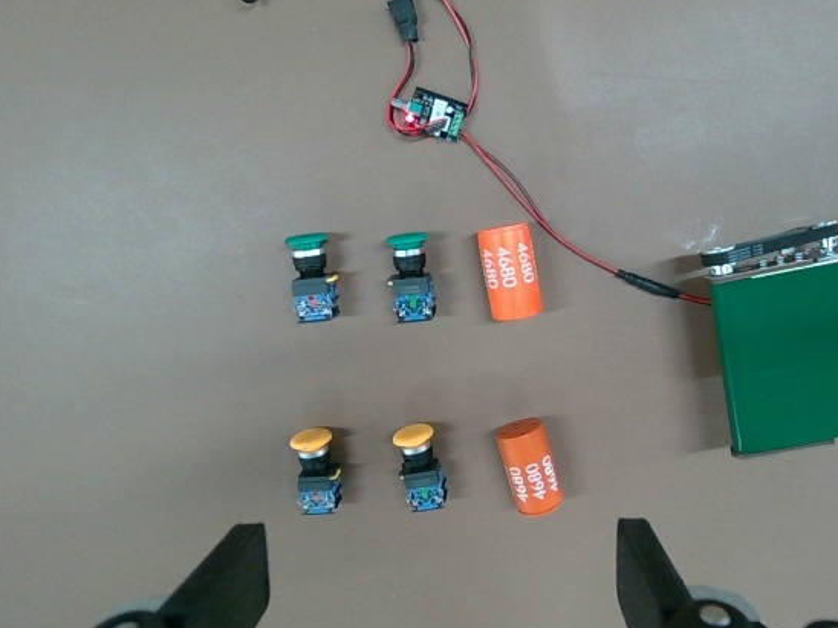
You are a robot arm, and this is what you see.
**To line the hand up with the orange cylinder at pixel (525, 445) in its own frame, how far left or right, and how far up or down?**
The sideways and vertical offset from the gripper's axis to the orange cylinder at pixel (525, 445) is 4.7 cm right and 9.1 cm down.

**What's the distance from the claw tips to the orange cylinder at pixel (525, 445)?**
It's 37.8 cm.

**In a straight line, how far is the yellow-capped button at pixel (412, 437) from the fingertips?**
That's about 39.7 cm.

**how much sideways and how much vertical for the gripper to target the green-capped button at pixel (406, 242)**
5.8 cm left and 9.1 cm up, then it's aligned.

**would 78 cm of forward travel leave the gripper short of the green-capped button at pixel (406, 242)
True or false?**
false

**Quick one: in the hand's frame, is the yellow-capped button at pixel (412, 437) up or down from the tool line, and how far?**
The up/down offset of the yellow-capped button at pixel (412, 437) from the tool axis, in the gripper's frame, is 9.0 cm down.

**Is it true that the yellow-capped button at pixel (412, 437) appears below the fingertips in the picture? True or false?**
False.

